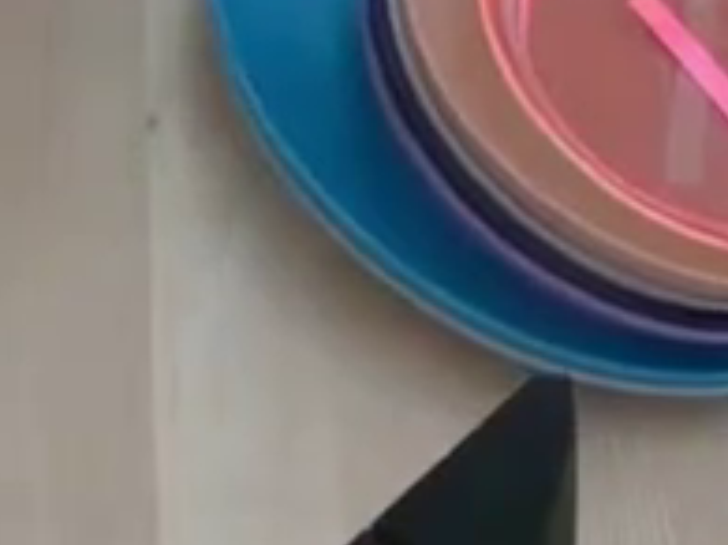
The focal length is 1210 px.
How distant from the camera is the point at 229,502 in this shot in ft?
1.01

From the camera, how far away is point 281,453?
31.7 cm

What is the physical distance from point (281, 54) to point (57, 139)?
6.7cm

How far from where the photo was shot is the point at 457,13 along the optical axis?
0.35 metres

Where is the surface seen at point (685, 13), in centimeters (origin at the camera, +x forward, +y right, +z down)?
(38.5, 10.6, -8.6)

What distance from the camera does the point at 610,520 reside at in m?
0.33

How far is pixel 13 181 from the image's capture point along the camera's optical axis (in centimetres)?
33.7

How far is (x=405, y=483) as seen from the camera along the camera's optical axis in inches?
12.65

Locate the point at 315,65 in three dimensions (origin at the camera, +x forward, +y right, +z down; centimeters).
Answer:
(36.0, -1.3, -6.2)

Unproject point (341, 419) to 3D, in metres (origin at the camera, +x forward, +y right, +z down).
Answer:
(0.326, -0.005, 0.039)

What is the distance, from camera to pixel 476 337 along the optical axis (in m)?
0.33

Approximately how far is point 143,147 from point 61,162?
0.074ft

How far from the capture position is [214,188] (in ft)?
1.16

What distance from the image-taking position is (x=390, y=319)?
0.34m
